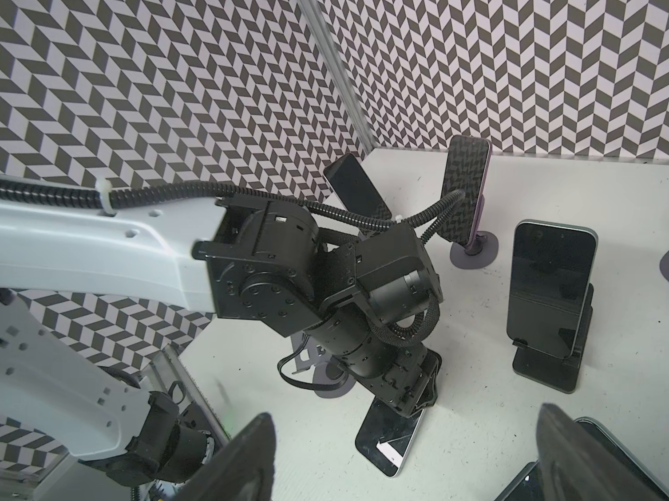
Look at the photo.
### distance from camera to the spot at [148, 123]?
About 65 cm from the camera.

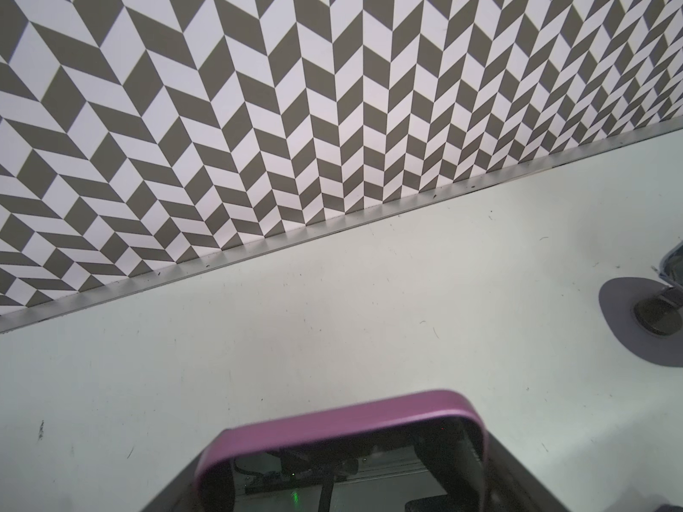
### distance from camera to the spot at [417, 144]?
About 32 cm from the camera.

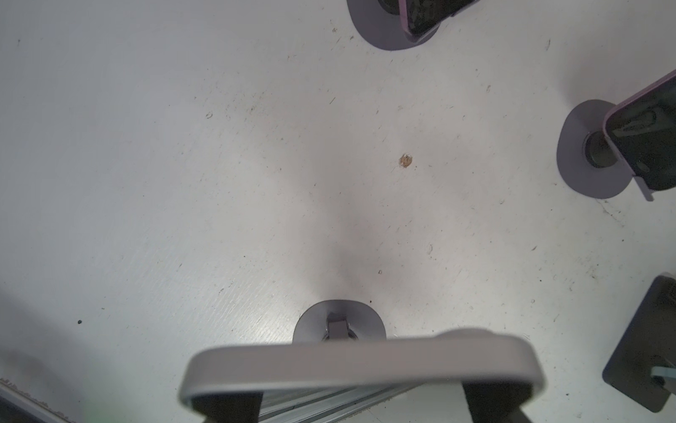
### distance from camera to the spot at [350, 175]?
About 25 cm from the camera.

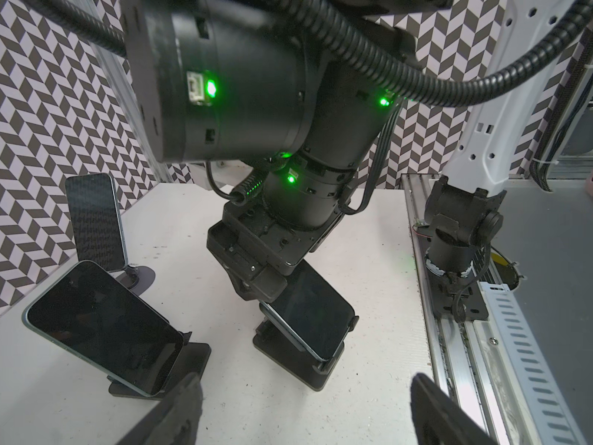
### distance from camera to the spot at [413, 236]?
About 48 cm from the camera.

